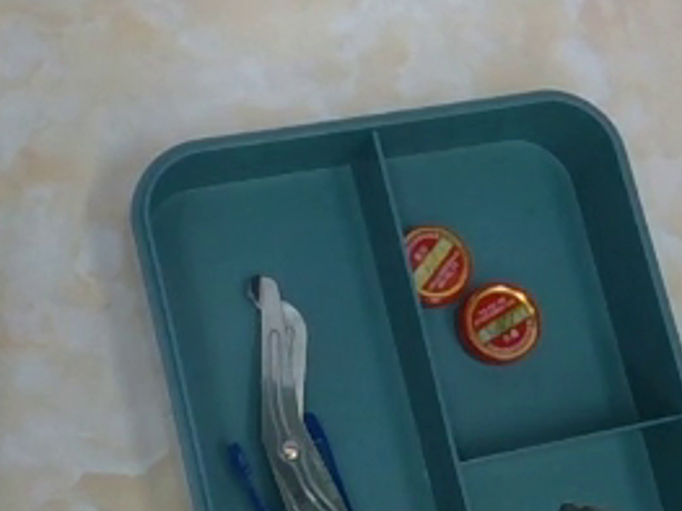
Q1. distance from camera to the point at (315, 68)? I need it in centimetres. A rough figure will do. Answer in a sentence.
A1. The point at (315, 68) is at a depth of 38 cm.

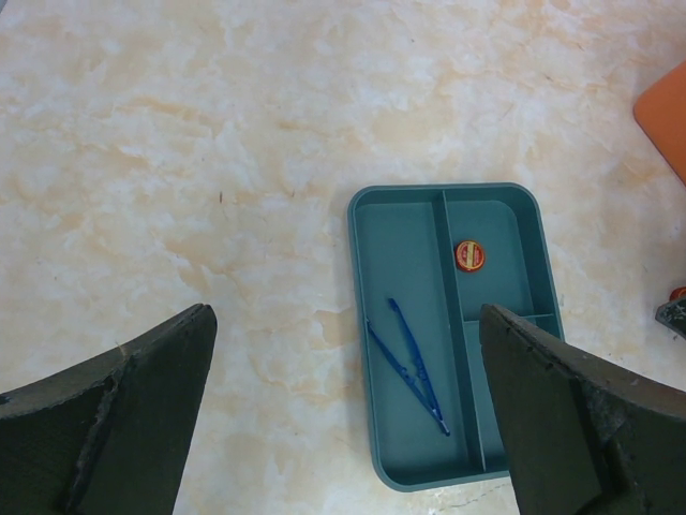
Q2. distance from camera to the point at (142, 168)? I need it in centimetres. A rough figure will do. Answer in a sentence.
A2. The point at (142, 168) is at a depth of 35 cm.

